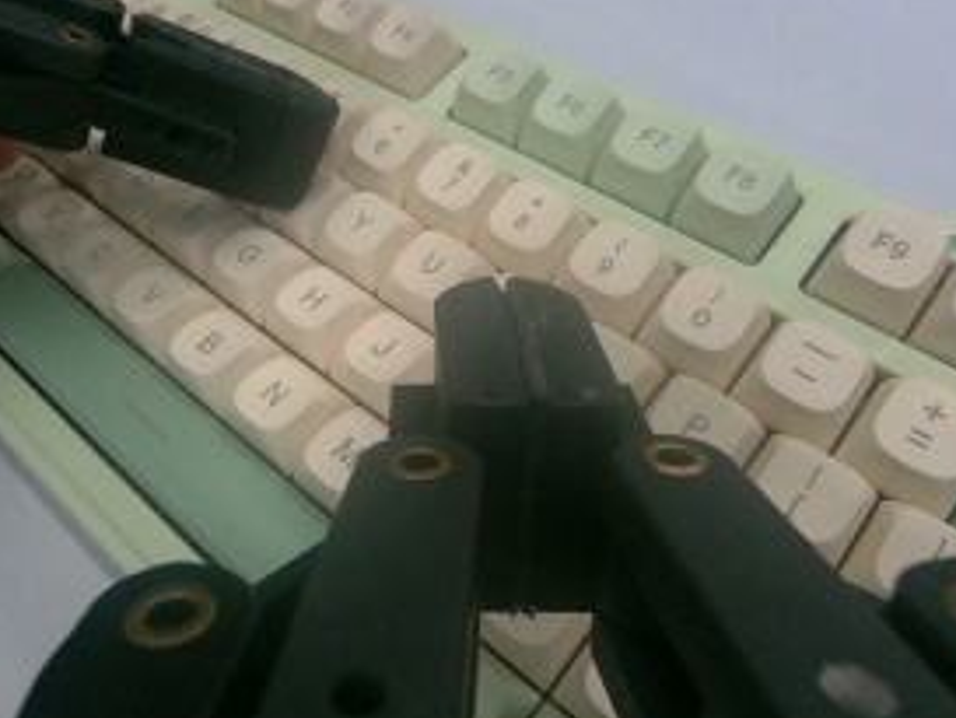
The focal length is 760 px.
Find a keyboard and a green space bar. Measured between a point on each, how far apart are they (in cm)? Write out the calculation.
Keyboard: at (929, 366), depth: about 12.6 cm
Green space bar: at (229, 499), depth: about 12.9 cm
Offset in the image plane: about 11.9 cm
Depth offset = 12.9 - 12.6 = 0.3 cm
Straight-line distance = sqrt(offset in the image plane^2 + depth offset^2) = sqrt(11.9^2 + 0.3^2) = 11.9 cm
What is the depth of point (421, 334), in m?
0.14
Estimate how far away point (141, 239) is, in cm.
16.9
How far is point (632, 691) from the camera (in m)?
0.07
